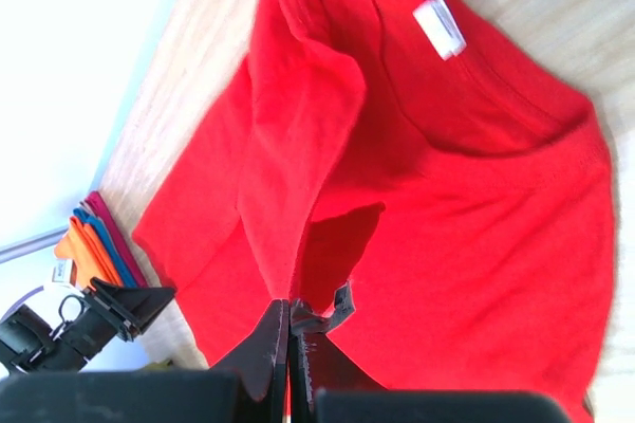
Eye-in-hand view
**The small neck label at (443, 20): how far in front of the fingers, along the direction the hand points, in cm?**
Approximately 13.2 cm

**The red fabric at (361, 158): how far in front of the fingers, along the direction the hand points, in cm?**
Approximately 16.4 cm

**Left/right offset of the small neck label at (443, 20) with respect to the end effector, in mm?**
Right: 72 mm

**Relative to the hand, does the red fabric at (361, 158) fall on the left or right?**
Right

